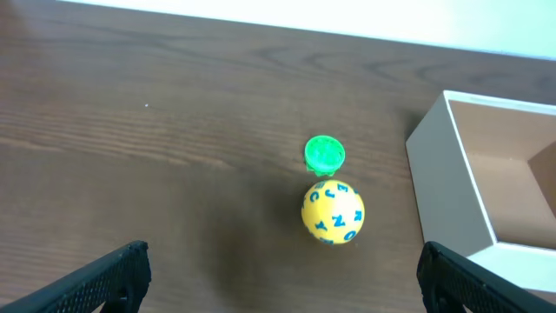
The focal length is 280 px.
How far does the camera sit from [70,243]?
0.292 m

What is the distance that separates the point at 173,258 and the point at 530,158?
49.5 cm

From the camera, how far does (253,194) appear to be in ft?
1.128

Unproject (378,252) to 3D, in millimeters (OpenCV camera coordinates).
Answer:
(110, 107, 315)

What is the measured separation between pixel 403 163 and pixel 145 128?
1.180 feet

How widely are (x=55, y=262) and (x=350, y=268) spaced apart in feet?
0.994

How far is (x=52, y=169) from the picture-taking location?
13.36 inches

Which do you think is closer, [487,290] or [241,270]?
[487,290]

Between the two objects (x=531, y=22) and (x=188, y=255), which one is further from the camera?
(x=531, y=22)

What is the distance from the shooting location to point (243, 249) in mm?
304

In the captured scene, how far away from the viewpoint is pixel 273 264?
0.298m

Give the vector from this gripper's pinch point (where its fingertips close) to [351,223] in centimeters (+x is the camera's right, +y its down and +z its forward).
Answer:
(7.0, 3.0, 17.8)

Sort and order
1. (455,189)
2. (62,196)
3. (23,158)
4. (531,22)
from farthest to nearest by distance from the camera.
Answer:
(531,22) > (23,158) > (62,196) > (455,189)

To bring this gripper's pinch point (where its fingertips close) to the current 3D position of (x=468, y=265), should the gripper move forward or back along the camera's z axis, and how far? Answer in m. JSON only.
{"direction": "back", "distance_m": 0.019}

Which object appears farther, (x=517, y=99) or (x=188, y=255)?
(x=517, y=99)

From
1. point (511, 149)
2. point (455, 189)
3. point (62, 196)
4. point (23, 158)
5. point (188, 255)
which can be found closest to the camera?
point (455, 189)

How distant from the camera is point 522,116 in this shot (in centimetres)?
34.5

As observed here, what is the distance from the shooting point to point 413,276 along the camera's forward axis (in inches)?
11.93

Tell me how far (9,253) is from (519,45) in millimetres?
869

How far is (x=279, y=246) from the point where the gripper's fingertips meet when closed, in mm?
224

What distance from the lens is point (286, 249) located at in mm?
308

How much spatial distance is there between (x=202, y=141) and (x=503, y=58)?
61.6cm

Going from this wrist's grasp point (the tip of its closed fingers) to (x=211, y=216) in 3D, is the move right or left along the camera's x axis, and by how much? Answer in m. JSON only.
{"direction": "left", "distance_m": 0.078}

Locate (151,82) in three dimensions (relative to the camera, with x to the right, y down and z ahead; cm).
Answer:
(-20.1, -11.8, 44.0)

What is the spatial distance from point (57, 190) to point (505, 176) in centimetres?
57.7

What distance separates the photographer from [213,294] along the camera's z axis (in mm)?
277

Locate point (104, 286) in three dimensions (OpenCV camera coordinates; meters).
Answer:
(-0.047, 0.034, 0.074)
